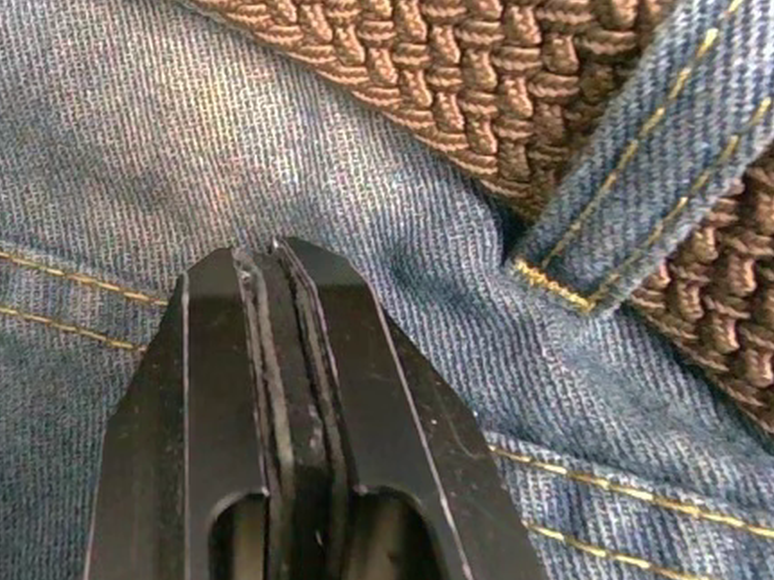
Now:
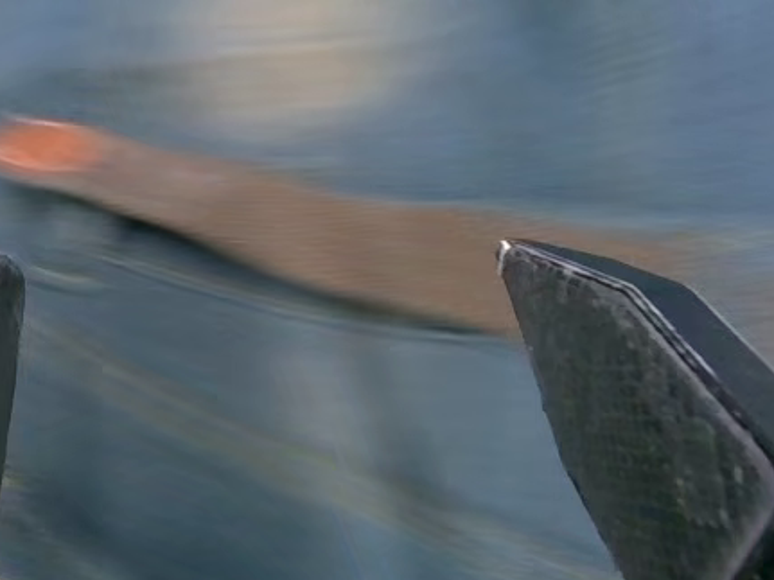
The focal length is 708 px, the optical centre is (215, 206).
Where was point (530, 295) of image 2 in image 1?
on the gripper
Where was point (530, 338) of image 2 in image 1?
on the gripper
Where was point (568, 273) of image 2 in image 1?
on the gripper
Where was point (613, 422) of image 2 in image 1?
on the gripper
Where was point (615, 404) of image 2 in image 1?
on the gripper
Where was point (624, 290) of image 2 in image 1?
on the gripper
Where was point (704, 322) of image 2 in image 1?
on the gripper
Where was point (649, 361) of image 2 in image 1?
on the gripper
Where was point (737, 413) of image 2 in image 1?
on the gripper
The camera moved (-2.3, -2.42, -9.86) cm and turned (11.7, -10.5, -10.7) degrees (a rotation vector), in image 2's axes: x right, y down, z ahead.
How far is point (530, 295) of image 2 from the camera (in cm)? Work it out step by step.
In image 1: it moves with the camera, so can't triangulate
Estimated depth ≈ 9.4 cm
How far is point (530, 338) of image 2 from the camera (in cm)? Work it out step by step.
In image 1: it moves with the camera, so can't triangulate
Estimated depth ≈ 9.5 cm
